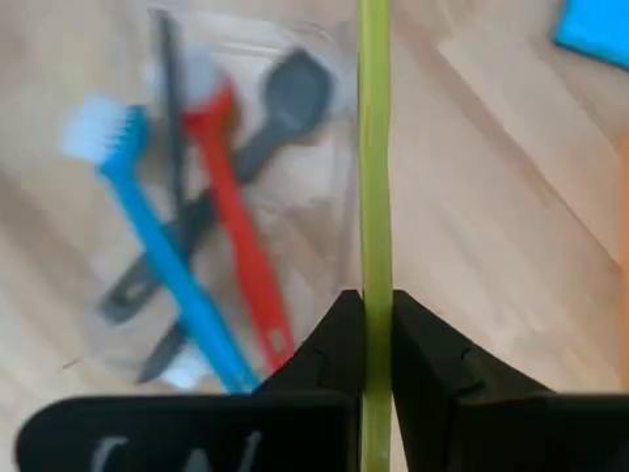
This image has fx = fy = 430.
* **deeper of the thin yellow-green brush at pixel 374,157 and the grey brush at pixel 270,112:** grey brush
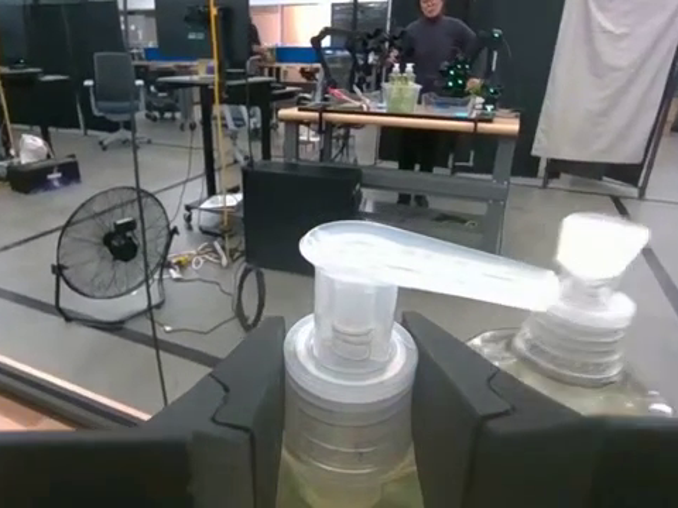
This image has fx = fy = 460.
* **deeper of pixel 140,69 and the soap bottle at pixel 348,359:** pixel 140,69
